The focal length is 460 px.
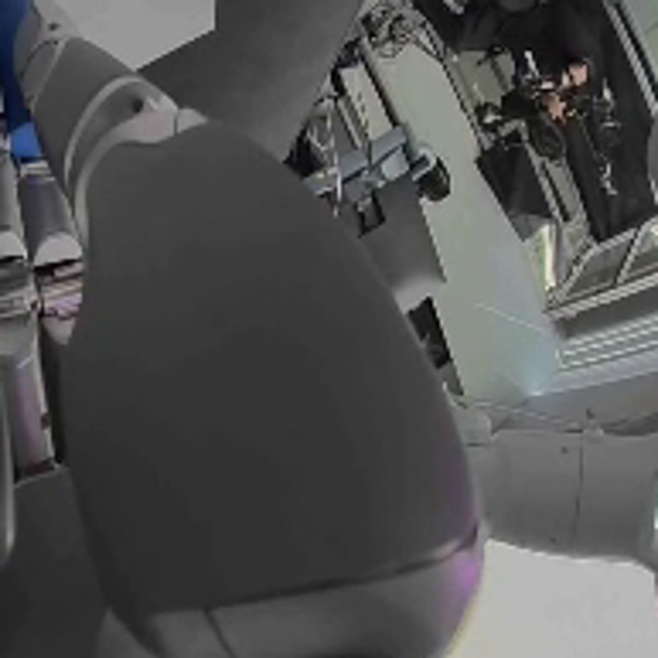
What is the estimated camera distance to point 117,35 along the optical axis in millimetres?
173

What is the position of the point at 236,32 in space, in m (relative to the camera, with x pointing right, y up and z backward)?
(-0.048, 0.141, -0.248)

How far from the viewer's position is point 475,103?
278.4cm

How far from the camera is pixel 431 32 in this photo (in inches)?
106.08

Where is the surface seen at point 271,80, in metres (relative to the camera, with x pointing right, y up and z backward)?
(-0.040, 0.158, -0.346)

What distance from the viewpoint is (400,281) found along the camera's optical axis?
159.8 cm

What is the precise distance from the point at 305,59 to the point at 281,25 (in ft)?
0.262

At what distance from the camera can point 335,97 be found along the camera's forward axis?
1671 millimetres

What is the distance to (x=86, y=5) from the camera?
0.465ft

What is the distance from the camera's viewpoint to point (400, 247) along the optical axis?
159.5 cm

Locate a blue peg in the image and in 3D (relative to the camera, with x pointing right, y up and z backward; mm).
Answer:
[8, 18], at (-86, 69, -92)

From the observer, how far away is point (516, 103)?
255.9cm
